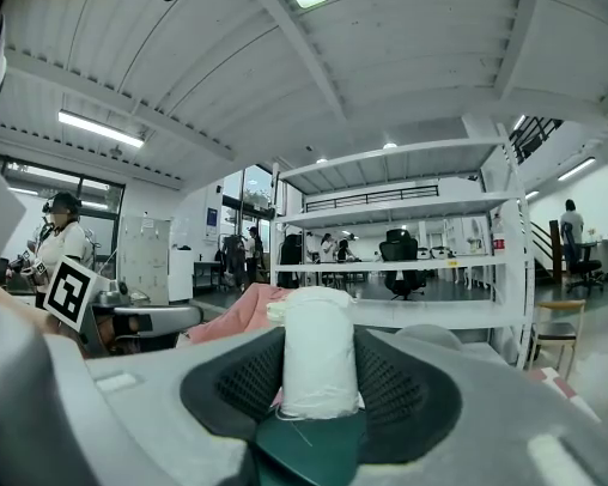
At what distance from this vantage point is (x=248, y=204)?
608.1 cm

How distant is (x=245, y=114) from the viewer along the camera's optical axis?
2.03m

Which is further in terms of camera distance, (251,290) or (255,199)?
(255,199)

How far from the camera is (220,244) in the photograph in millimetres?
4857

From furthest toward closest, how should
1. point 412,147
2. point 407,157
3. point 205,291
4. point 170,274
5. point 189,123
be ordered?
point 205,291, point 170,274, point 189,123, point 407,157, point 412,147

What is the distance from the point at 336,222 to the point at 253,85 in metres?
1.76

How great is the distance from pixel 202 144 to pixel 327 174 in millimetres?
2067

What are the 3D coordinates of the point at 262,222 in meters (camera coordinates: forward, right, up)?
(6.683, -1.543, 0.776)

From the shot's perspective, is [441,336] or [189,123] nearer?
[441,336]

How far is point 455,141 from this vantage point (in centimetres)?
94.0

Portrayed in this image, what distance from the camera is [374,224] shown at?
5.773 feet

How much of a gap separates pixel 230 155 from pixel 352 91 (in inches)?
84.82

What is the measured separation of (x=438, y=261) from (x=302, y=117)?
7.576ft

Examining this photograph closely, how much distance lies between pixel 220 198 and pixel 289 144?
10.717 feet

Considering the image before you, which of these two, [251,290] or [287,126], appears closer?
[251,290]

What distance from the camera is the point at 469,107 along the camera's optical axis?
4.046 ft

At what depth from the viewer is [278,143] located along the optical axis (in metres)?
2.49

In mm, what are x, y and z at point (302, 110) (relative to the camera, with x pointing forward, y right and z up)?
(2002, -52, 1679)

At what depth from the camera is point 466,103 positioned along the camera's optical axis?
1239 mm

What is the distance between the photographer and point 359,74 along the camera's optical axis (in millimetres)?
1412

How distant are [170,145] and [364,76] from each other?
119.19 inches

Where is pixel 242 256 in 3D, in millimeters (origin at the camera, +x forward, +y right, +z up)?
(4658, -1615, -360)

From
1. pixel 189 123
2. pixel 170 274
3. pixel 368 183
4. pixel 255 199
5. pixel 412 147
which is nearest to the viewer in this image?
pixel 412 147
